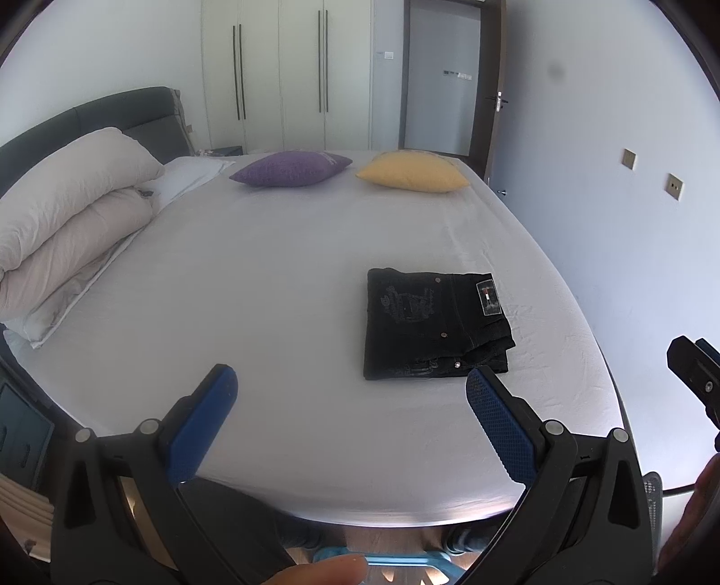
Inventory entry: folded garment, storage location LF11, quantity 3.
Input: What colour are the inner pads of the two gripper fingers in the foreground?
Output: Blue
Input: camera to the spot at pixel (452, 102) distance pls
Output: About 3.17 m.
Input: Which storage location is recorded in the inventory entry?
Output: The recorded storage location is LF11.
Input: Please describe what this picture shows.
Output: The picture shows a bedroom with a white-covered bed holding a folded black garment, a purple cushion, a yellow cushion and a stack of pale bedding, viewed from behind two gripper fingers.
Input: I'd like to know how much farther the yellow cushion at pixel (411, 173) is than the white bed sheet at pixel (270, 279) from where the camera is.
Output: About 0.32 m.
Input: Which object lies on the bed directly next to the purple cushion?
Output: The yellow cushion
